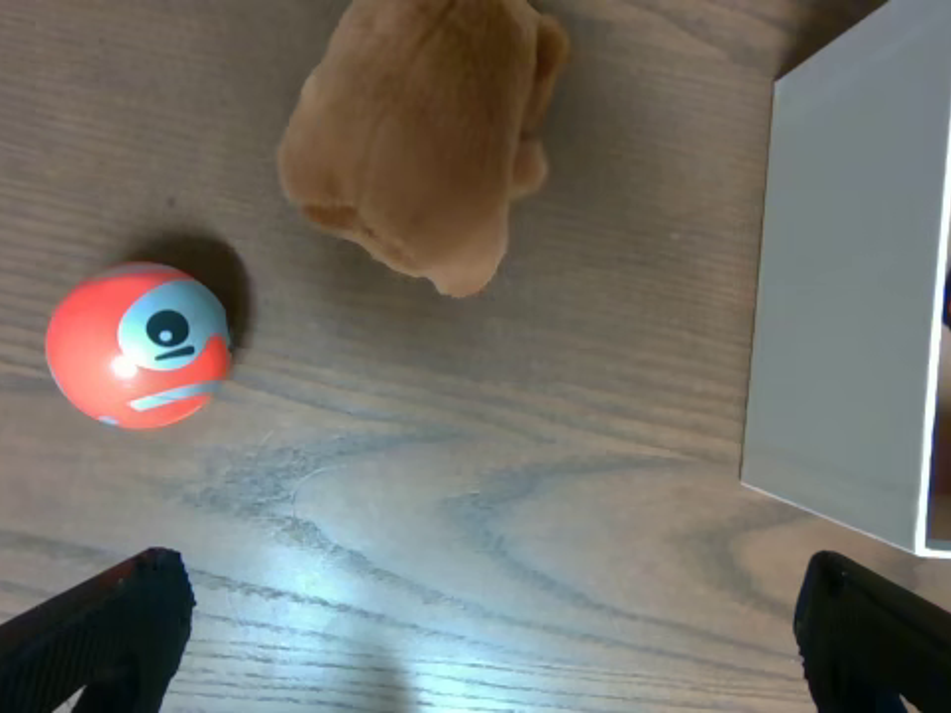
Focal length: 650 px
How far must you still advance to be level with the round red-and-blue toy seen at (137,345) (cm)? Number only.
11.6

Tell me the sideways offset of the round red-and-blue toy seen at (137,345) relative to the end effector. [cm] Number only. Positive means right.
-11.2

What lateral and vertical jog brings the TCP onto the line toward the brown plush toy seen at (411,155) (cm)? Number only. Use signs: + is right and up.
-2.3, +4.0

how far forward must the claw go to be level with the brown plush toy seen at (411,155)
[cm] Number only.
13.7

